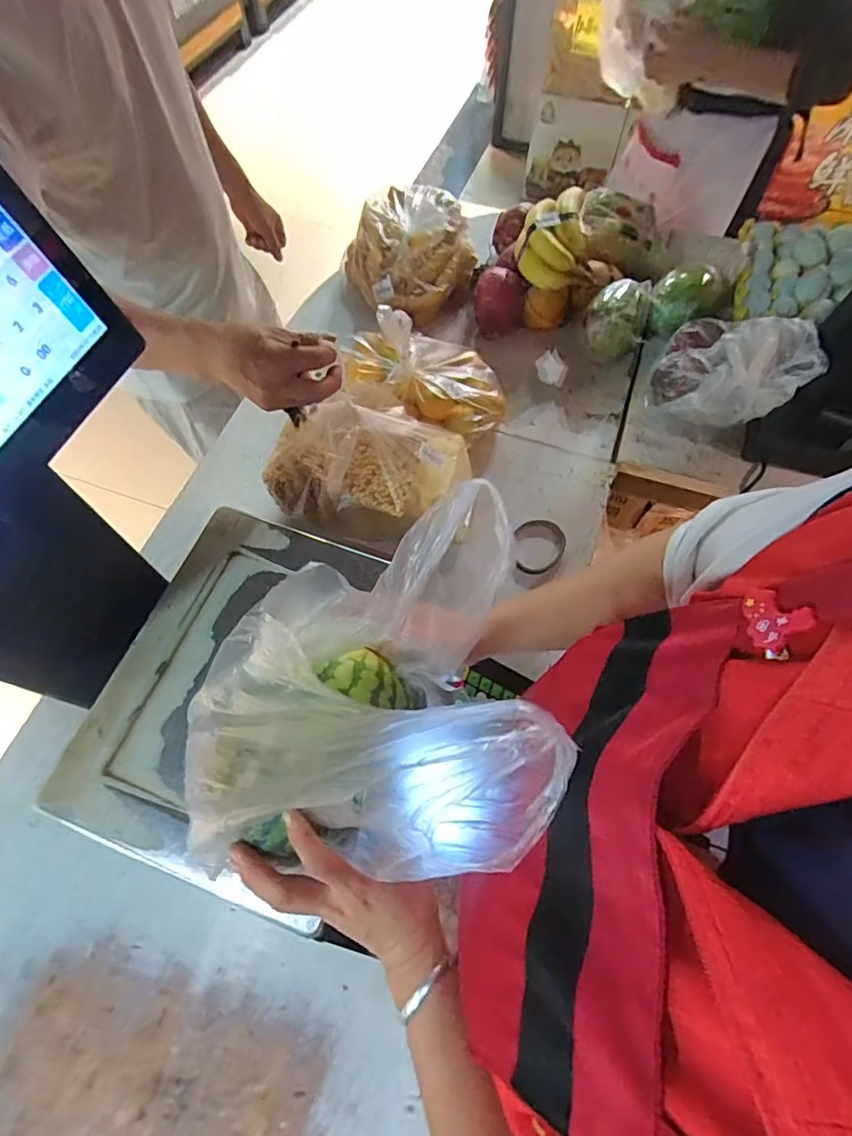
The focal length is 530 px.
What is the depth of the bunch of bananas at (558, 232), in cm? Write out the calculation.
Edges: (570, 187), (570, 287)
Physical size ≈ 17.4 cm
Size in the image = 287 − 187 = 100 px
Depth = focal length × physical size / size in the image = 530 × 17.4 / 100 = 92.2 cm
